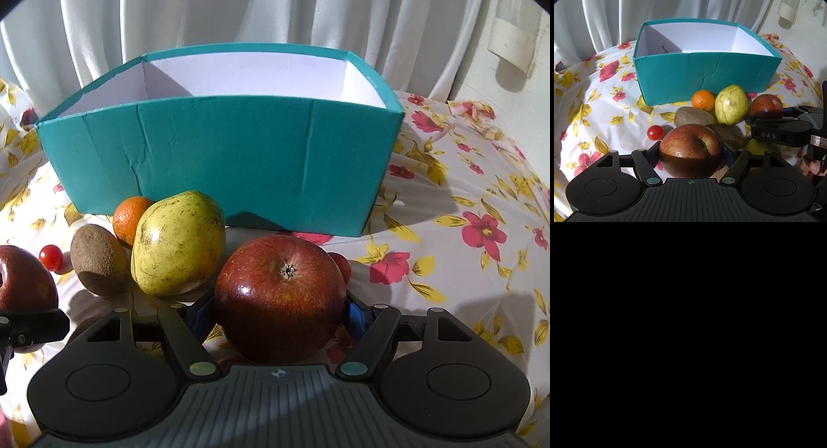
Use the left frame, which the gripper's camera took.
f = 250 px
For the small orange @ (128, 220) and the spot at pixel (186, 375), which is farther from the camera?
the small orange @ (128, 220)
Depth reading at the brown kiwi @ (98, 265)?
14 centimeters
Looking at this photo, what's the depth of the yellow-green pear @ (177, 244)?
13 centimeters
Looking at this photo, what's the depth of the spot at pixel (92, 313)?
15 centimeters
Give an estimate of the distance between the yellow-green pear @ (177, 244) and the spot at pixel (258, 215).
8 centimeters
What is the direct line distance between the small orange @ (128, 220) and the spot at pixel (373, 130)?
17 centimeters
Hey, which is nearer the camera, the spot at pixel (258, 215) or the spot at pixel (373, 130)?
the spot at pixel (373, 130)
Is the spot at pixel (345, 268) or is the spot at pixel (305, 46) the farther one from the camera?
the spot at pixel (305, 46)
